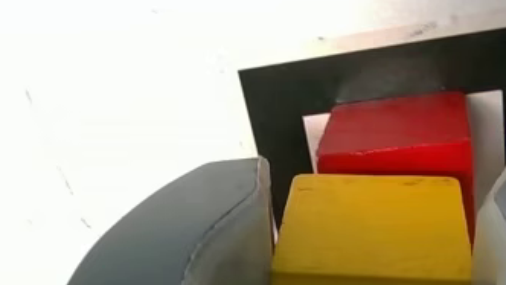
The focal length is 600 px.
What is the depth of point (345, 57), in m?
0.181
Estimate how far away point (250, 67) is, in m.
0.189
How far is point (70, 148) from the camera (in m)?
0.219
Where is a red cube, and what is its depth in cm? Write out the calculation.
Location: (416, 134)
Opposite edges: (317, 165), (473, 165)
Apparent size = 473 - 317 = 156 px
True size ≈ 3.9 cm
Distance from the camera = focal length · true size / apparent size = 600 · 3.9 / 156 = 15.0 cm
